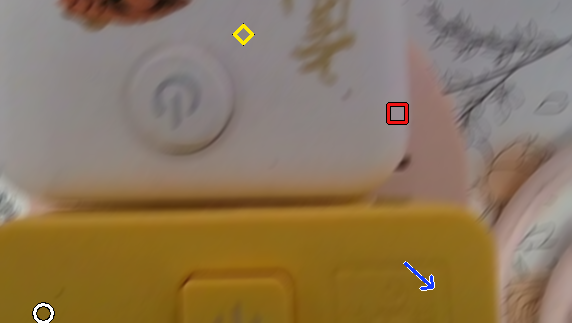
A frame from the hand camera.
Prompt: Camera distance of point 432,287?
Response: 7.0 cm.

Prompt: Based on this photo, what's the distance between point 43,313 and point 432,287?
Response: 4.4 cm.

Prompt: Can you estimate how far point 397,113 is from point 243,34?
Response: 2.0 cm.

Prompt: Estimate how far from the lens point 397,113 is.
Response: 7.3 cm.

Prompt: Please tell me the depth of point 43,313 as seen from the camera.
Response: 6.6 cm.

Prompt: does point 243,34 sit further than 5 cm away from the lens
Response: Yes.

